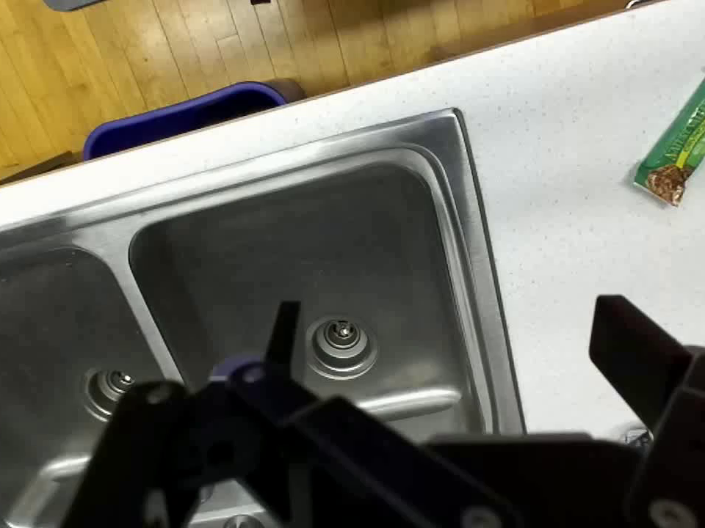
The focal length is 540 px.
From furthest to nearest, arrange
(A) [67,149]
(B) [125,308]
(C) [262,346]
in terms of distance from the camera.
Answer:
1. (A) [67,149]
2. (C) [262,346]
3. (B) [125,308]

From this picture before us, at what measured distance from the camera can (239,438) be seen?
10.8 cm

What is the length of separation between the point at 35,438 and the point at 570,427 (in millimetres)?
844

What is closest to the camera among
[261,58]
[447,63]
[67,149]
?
[447,63]

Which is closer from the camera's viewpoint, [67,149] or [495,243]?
[495,243]

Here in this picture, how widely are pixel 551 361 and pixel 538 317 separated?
65 millimetres

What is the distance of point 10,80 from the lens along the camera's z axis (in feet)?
4.549

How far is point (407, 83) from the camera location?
526mm

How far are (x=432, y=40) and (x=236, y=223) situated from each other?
2.788 ft

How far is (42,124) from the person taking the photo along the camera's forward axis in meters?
1.434

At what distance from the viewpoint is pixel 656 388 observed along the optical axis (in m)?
0.127

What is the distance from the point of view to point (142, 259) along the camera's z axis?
2.101 feet

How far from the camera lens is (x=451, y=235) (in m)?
0.589

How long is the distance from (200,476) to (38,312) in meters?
0.828

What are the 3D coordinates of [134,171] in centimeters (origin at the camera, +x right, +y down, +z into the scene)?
(-23.4, -9.9, 57.4)

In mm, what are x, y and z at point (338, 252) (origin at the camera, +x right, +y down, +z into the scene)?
(-19, -16, 741)

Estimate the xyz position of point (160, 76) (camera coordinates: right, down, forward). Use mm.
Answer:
(-495, -484, 1373)

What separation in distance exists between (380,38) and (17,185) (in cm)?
97.3

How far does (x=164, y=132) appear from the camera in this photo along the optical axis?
94.8cm

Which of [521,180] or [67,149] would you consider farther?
[67,149]

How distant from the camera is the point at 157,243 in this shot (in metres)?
0.678

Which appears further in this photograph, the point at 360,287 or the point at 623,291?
the point at 360,287

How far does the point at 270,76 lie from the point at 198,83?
189mm
